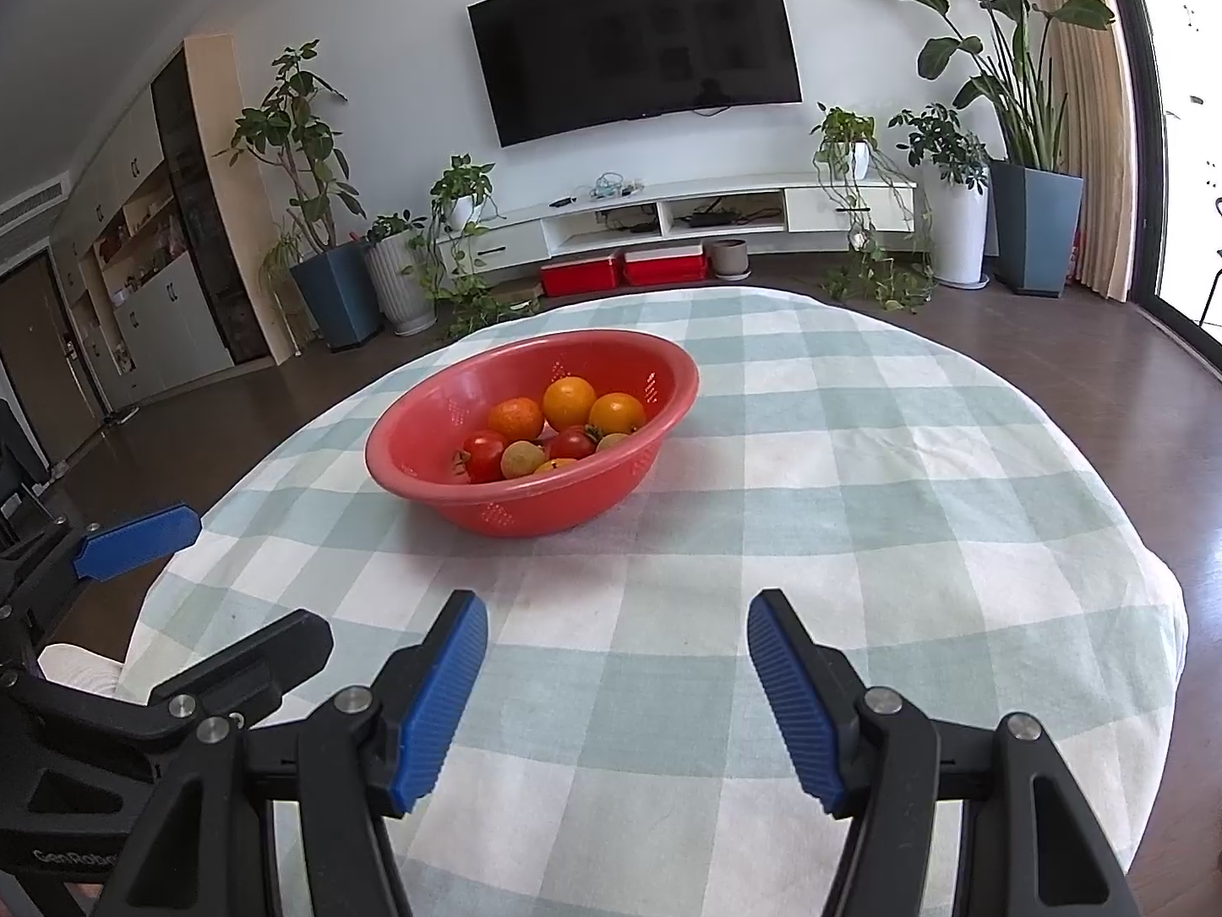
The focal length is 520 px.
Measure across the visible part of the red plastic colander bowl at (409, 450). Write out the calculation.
Real size ≈ 16.6 cm
Edge pixels: (379, 483), (696, 389)
Size in pixels = √((696 − 379)² + (483 − 389)²) = 331 px
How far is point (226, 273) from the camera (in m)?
2.384
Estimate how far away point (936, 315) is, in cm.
151.5
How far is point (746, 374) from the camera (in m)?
0.383
